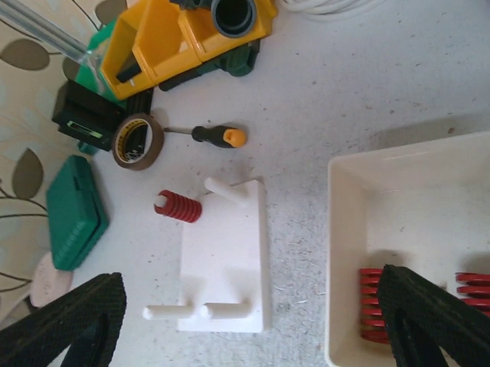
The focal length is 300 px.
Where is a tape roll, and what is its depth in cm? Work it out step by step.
Pixel: (135, 160)
Endpoints: (125, 167), (150, 117)
Size in pixels = √((150 − 125)² + (167 − 117)²) = 56 px
True size ≈ 9.5 cm
Distance from the camera = focal length × true size ÷ size in pixels = 300 × 9.5 ÷ 56 = 50.9 cm
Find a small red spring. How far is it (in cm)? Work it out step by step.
Pixel: (181, 208)
Endpoints: (174, 218), (182, 196)
Size in pixels = √((182 − 174)² + (218 − 196)²) = 23 px
True size ≈ 2.7 cm
Distance from the camera = focal length × true size ÷ size in pixels = 300 × 2.7 ÷ 23 = 35.2 cm
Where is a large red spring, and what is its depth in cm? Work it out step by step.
Pixel: (373, 332)
Endpoints: (374, 268), (375, 341)
Size in pixels = √((375 − 374)² + (341 − 268)²) = 73 px
True size ≈ 5.1 cm
Distance from the camera = focal length × true size ÷ size in pixels = 300 × 5.1 ÷ 73 = 21.0 cm
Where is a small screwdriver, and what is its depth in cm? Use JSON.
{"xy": [223, 137], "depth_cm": 37.6}
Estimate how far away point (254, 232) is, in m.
0.318
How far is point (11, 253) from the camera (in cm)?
58.9
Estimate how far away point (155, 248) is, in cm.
42.7
